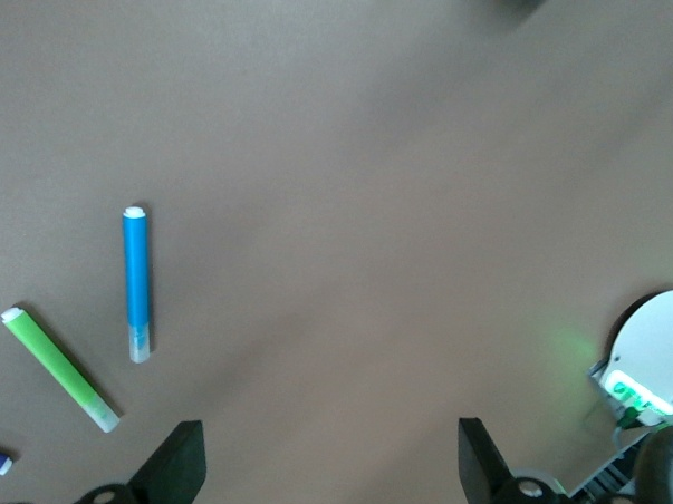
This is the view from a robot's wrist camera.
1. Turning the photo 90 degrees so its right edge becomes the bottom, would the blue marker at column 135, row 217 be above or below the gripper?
Above
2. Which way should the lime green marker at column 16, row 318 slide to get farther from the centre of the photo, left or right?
Left
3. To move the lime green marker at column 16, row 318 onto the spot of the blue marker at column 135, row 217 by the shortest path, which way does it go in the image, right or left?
Right
